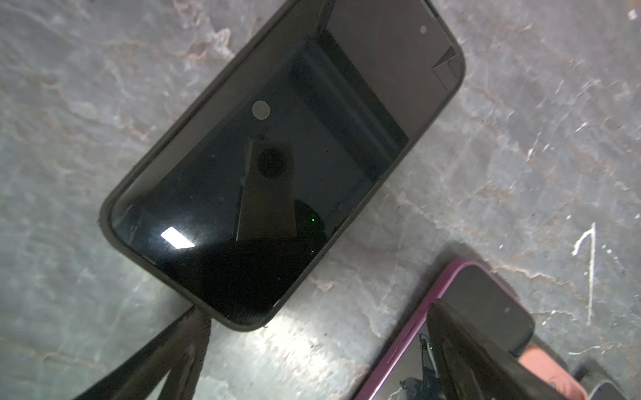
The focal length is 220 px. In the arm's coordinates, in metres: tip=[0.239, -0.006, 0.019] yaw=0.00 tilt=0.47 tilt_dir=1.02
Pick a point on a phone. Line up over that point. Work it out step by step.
Phone: pixel (239, 199)
Where the gripper would land: (311, 302)
Error right in the picture: about -0.031 m
Error up in the picture: about 0.048 m
Picture right, in the arm's axes = (cos(yaw), sin(yaw)) = (cos(0.00), sin(0.00)) = (1.000, 0.000)
Picture up, in the arm's axes = (-sin(yaw), cos(yaw)) = (0.000, 1.000)
Move = error right * picture right + error up * picture up = -0.031 * (1.000, 0.000) + 0.048 * (0.000, 1.000) = (-0.031, 0.048) m
Target = tip + move = (0.239, -0.006) + (-0.031, 0.048) = (0.208, 0.042) m
Distance to move = sqrt((-0.031)^2 + 0.048^2) = 0.057 m
Already lined up (within 0.02 m)? 0.057 >= 0.02, so no
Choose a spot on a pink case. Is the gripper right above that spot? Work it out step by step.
Pink case: pixel (397, 349)
Where the gripper would land: (311, 302)
Error right in the picture: about 0.043 m
Error up in the picture: about -0.026 m
Picture right, in the arm's axes = (cos(yaw), sin(yaw)) = (cos(0.00), sin(0.00)) = (1.000, 0.000)
Picture up, in the arm's axes = (-sin(yaw), cos(yaw)) = (0.000, 1.000)
Move = error right * picture right + error up * picture up = 0.043 * (1.000, 0.000) + (-0.026) * (0.000, 1.000) = (0.043, -0.026) m
Target = tip + move = (0.239, -0.006) + (0.043, -0.026) = (0.282, -0.032) m
Distance to move = sqrt(0.043^2 + (-0.026)^2) = 0.050 m
Lined up (within 0.02 m)? 0.050 >= 0.02, so no
